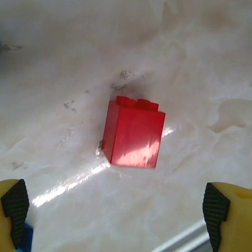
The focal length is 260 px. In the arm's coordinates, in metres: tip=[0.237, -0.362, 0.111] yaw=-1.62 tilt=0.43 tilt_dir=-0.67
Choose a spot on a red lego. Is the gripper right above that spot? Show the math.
Red lego: pixel (133, 134)
Going straight down, the gripper lands at: (80, 132)
Gap right in the image ≈ 0.029 m
Gap up in the image ≈ 0.005 m
Image right, in the arm's axes = (cos(yaw), sin(yaw)) = (cos(-1.62), sin(-1.62)) = (-0.049, -0.999)
Image up, in the arm's axes = (-sin(yaw), cos(yaw)) = (0.999, -0.049)
Move = gap right · image right + gap up · image up = 0.029 · (-0.049, -0.999) + 0.005 · (0.999, -0.049) = (0.004, -0.029) m
New position = tip + move = (0.237, -0.362) + (0.004, -0.029) = (0.241, -0.391) m
Distance to move = √(0.004² + (-0.029)²) = 0.029 m
Lined up (within 0.02 m)? 0.029 ≥ 0.02, so no
